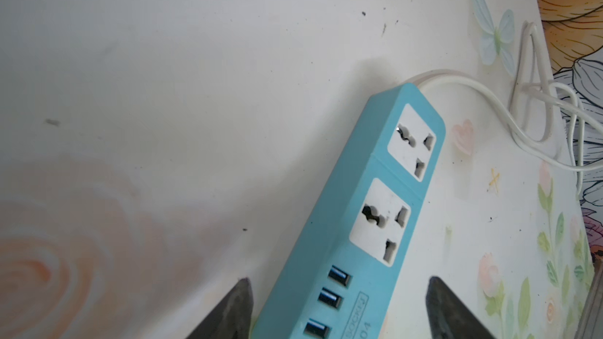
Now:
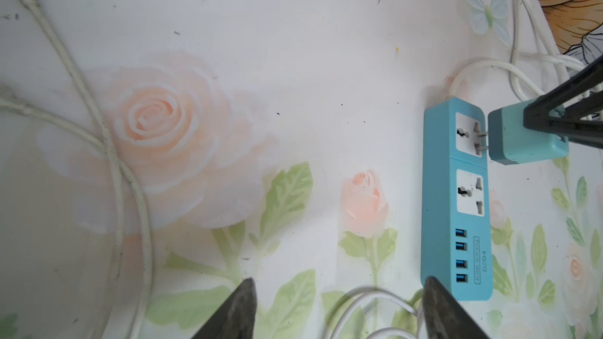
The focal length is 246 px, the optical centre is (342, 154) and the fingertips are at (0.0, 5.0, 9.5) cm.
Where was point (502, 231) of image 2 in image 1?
[496, 298]
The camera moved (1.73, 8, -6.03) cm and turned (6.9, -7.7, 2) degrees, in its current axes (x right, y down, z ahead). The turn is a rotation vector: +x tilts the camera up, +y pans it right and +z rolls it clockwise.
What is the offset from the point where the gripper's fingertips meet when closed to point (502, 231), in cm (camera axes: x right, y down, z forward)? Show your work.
Same point in image 1: (496, 298)
Lens distortion: small
With the camera's turn undone = (496, 298) rotated by (-6.9, 7.7, -2) degrees = (571, 353)
Disparity in y = 353 − 231 = 122 px
Pixels from centre = 353 − 154 = 199 px
Depth = (focal length × move down − pixels from centre × move ahead) ÷ disparity = (246 × 8 − 199 × (-6.03)) ÷ 122 = (1968 − (-1199.97)) ÷ 122 = 3167.97 ÷ 122 = 26.0 cm
Right of the camera ≈ 16.9 cm
Down from the camera ≈ 7.7 cm
From the fingertips = (right, down, depth) − fingertips = (16.9, 7.7, 26.0) − (0.0, 5.0, 9.5) = (16.9, 2.7, 16.5) cm
Between the fingers? no
